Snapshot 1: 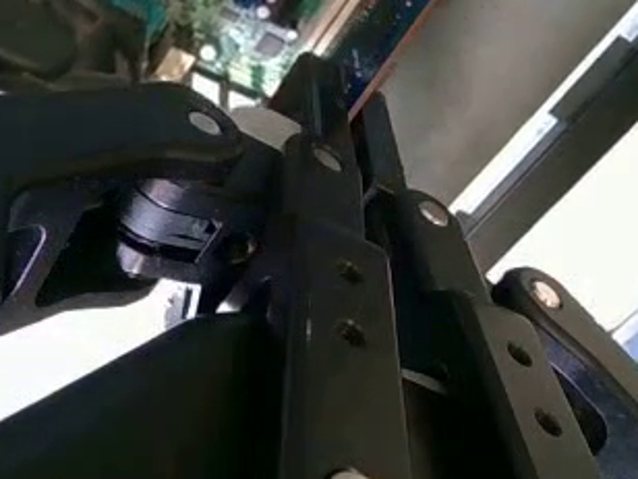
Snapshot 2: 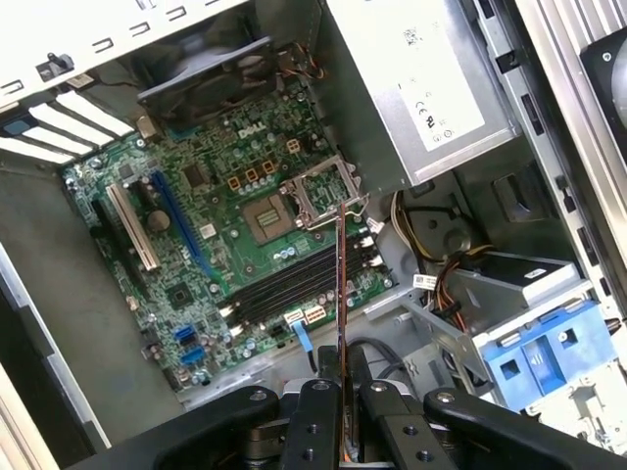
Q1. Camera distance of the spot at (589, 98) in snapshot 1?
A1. Looks like 10.0 inches.

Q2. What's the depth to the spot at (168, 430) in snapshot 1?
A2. It's roughly 2.9 inches from the lens.

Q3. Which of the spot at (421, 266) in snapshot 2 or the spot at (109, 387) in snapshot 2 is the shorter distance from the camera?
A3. The spot at (109, 387) in snapshot 2, I think.

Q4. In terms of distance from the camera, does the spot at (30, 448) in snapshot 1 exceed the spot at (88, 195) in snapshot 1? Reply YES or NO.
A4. NO.

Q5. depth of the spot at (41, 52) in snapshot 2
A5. Its depth is about 8.2 inches.

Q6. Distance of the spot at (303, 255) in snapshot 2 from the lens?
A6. The camera is 15.0 inches from the spot at (303, 255) in snapshot 2.

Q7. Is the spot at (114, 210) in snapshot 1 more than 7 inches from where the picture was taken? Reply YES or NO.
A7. NO.

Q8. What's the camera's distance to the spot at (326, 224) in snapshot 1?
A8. It's 4.1 inches away.

